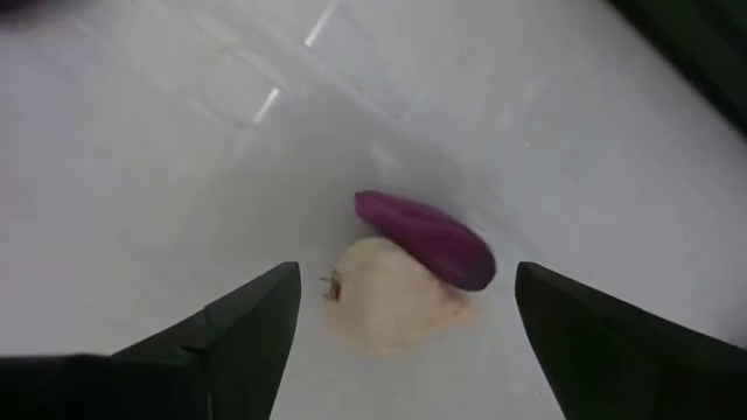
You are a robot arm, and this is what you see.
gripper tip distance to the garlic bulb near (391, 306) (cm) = 2.4
